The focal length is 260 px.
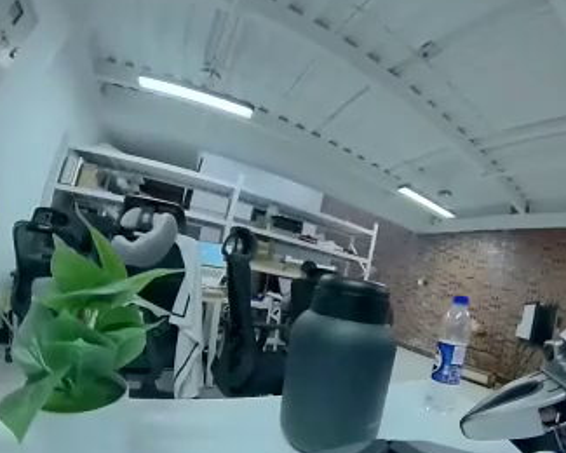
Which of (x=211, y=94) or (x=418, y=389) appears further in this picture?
(x=211, y=94)

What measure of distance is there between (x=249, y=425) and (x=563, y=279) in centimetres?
405.6

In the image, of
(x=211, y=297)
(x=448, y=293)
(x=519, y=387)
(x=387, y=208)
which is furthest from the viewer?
(x=387, y=208)

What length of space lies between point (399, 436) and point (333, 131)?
3.63 m

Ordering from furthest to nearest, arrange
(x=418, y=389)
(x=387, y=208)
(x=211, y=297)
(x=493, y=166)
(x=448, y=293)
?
(x=387, y=208) → (x=448, y=293) → (x=493, y=166) → (x=211, y=297) → (x=418, y=389)

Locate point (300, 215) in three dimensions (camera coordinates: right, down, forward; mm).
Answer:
(231, -157, 3724)

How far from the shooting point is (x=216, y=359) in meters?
1.30

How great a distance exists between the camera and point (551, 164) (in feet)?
6.71

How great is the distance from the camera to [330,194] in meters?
4.35

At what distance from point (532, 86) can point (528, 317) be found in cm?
241.7

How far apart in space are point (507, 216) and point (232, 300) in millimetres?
4101

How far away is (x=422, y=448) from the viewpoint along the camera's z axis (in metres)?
0.06

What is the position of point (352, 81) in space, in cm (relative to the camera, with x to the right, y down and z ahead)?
(58.5, -146.3, 253.9)

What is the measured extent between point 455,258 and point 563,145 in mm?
2513

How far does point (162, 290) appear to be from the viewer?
1.30m

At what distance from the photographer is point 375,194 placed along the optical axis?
4.41 metres

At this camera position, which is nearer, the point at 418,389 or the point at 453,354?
the point at 453,354

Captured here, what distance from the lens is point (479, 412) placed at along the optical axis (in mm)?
151

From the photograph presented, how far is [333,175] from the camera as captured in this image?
4244 millimetres

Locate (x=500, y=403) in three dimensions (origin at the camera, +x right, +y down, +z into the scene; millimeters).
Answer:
(219, 178, 165)

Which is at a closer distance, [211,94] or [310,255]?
[211,94]

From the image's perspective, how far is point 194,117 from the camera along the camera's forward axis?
3723 millimetres

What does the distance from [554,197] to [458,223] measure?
1.65 m
